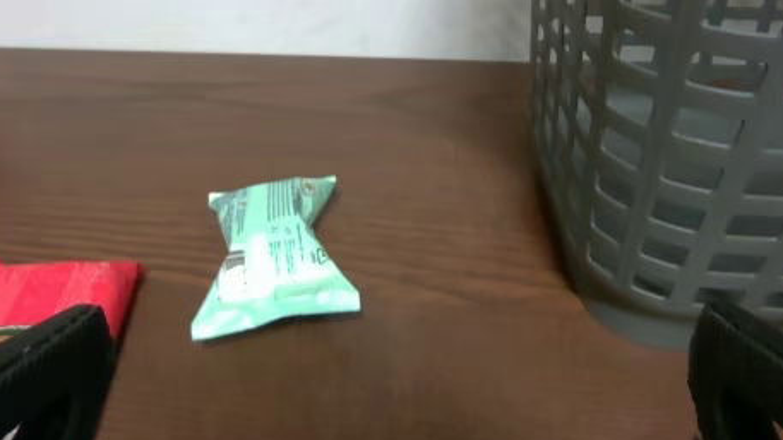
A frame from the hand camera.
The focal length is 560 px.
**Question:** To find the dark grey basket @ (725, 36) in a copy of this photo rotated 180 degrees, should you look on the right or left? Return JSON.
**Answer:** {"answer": "left"}

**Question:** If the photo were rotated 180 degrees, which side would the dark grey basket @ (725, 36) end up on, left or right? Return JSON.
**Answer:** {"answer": "left"}

